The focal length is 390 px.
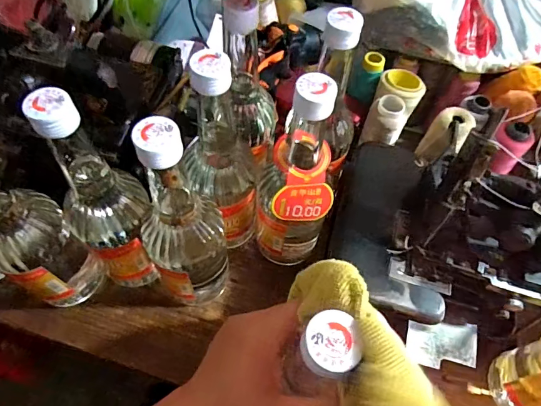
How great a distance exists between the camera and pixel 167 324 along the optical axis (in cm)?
42.5

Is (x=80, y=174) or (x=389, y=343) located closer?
(x=389, y=343)

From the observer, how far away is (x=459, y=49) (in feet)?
1.505

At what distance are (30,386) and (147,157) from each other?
1.305m

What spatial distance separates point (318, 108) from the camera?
0.271 meters

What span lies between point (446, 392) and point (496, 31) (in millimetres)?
414

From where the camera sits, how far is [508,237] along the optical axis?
1.014 feet

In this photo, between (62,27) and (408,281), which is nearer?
(408,281)

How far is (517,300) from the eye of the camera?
34.2cm

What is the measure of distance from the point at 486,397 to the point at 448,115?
30.6 centimetres

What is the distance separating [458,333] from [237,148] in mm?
296

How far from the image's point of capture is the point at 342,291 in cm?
20.2

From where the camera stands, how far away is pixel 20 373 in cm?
115.7

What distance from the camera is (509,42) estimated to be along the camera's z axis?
0.467 metres

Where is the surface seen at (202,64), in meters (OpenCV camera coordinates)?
(-0.048, -0.097, 0.275)

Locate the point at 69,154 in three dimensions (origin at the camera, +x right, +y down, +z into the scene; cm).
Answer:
(-15.6, -3.8, 30.0)

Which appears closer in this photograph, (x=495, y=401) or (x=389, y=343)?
(x=389, y=343)

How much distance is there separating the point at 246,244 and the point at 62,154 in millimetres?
243

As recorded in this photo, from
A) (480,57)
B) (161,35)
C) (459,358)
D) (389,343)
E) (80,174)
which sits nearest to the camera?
(389,343)

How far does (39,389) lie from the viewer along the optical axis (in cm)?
120.1

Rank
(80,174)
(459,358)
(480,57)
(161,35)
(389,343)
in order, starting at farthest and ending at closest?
(161,35)
(480,57)
(459,358)
(80,174)
(389,343)

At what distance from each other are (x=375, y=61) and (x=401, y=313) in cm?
31.3

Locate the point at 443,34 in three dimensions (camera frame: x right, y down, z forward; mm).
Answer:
(200, -193, 453)
